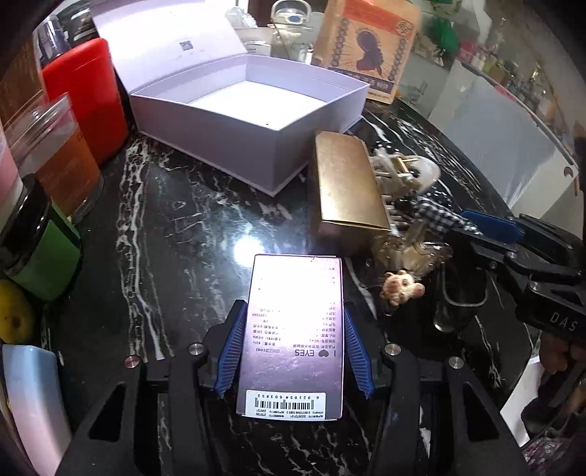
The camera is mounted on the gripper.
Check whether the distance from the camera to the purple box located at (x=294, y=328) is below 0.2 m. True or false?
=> True
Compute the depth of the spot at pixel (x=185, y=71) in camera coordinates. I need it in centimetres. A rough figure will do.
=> 21 cm
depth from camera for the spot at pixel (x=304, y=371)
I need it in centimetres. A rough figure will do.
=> 9 cm
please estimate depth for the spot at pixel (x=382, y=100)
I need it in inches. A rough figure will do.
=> 13 in
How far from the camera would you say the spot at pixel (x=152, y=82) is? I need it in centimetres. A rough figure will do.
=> 18 cm
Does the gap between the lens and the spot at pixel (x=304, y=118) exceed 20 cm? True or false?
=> False
